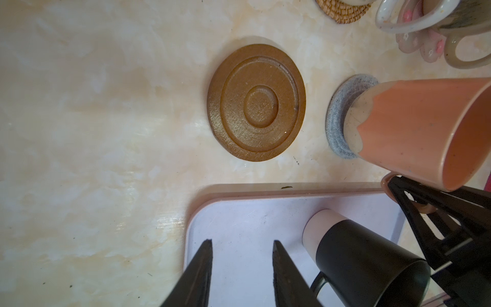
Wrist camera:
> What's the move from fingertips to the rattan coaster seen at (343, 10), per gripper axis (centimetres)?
right by 11.6, up by 13.2 and forward by 17.4
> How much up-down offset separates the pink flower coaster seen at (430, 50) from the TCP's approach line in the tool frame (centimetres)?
up by 9.7
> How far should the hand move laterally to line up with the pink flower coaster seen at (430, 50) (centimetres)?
right by 28.9
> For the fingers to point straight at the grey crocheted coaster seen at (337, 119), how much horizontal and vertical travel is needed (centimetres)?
right by 12.5 and up by 2.2
